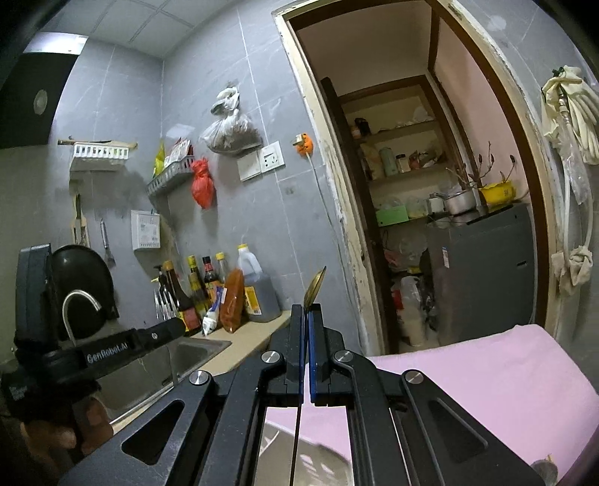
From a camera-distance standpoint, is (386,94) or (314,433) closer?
(314,433)

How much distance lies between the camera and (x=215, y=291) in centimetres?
79.9

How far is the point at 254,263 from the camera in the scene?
2.299 ft

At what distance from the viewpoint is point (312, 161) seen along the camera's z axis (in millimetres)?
653

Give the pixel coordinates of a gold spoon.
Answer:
[315,286]

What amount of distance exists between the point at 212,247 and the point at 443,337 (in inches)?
54.92

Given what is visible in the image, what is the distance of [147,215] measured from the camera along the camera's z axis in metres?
0.76

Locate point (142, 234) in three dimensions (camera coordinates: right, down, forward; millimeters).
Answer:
(-609, -70, 732)

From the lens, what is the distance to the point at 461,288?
84.1 centimetres

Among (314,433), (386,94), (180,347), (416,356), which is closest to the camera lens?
(314,433)

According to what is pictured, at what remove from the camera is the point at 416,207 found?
1.68 meters

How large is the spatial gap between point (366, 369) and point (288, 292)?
69.0cm

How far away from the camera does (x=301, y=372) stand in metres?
0.08

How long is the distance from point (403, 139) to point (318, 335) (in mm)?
2066

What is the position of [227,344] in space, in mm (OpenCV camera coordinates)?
(-197, 246, 556)

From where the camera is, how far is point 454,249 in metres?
0.83

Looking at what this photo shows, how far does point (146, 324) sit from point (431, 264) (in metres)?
1.53

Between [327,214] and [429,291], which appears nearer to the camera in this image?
[327,214]

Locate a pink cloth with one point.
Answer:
(487, 374)
